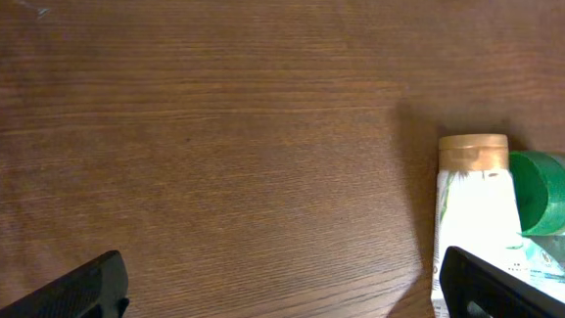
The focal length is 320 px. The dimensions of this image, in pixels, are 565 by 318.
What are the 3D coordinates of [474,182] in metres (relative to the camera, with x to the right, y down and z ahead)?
(0.142, 0.017, 0.233)

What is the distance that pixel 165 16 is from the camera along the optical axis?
9.44 inches

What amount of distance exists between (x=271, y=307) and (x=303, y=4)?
0.804ft

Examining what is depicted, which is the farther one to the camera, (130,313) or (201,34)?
(201,34)

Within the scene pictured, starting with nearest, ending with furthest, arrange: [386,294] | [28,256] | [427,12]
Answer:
[28,256], [386,294], [427,12]

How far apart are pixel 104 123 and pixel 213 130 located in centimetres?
7.7

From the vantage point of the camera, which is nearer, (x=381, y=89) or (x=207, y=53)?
(x=207, y=53)

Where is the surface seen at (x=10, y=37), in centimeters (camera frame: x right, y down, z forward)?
(-18.7, -8.4, 21.7)

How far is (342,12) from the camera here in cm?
27.1

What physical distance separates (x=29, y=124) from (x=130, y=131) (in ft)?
0.212

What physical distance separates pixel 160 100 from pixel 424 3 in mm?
250

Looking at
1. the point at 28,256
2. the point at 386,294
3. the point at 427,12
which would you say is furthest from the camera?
the point at 427,12

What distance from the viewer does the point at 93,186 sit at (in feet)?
0.730

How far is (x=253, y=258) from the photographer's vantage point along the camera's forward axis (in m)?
0.242

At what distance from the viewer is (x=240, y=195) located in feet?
0.798

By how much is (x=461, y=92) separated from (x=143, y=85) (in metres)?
0.275

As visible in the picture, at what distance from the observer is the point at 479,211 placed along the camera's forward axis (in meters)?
0.231

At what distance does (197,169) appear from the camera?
0.780 feet

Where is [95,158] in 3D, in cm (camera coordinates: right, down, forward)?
(-13.2, -0.1, 22.4)

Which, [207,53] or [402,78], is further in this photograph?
[402,78]

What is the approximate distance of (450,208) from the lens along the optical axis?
0.796 ft

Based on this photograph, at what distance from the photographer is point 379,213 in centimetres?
26.5
